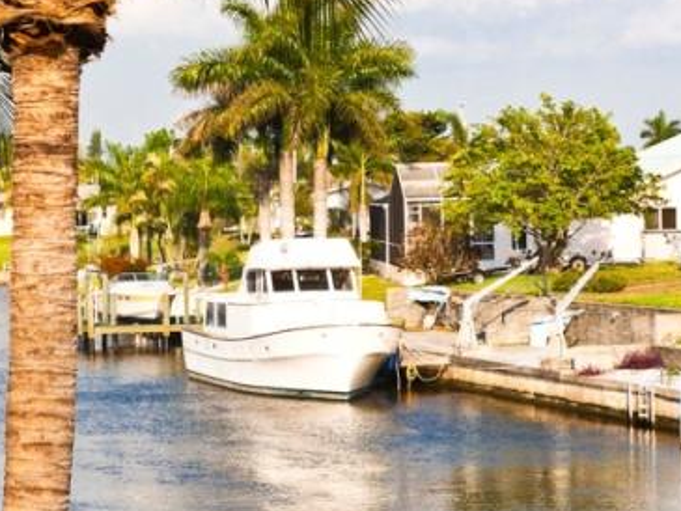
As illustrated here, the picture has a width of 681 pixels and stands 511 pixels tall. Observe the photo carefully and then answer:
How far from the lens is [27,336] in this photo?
857 cm

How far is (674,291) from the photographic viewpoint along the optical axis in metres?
69.3

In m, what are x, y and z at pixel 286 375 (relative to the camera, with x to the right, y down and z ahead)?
(-1.78, 3.95, 62.73)

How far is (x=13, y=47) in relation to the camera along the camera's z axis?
839 centimetres

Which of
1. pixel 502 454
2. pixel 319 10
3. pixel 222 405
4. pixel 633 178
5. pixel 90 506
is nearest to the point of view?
pixel 319 10

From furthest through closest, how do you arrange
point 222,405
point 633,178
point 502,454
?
1. point 633,178
2. point 222,405
3. point 502,454

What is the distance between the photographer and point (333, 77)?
80.0 m

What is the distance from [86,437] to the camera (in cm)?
5329

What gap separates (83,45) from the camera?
8433mm

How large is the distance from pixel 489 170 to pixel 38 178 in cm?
6835

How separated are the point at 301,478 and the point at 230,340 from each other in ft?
64.9

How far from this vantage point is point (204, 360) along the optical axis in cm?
6839

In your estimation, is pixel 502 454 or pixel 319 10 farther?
pixel 502 454

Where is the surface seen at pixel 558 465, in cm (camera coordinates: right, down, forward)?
(530, 510, 4654)

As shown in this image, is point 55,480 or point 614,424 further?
point 614,424

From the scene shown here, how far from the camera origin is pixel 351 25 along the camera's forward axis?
11634 mm

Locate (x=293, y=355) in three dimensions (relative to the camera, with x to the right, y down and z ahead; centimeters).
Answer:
(-151, 324, 6192)

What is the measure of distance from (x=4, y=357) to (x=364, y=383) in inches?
862

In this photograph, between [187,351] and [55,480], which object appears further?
[187,351]

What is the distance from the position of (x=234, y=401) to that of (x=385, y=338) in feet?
18.5

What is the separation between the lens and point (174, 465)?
47694 millimetres

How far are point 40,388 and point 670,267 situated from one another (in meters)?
70.8

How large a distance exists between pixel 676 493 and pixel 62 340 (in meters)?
35.0
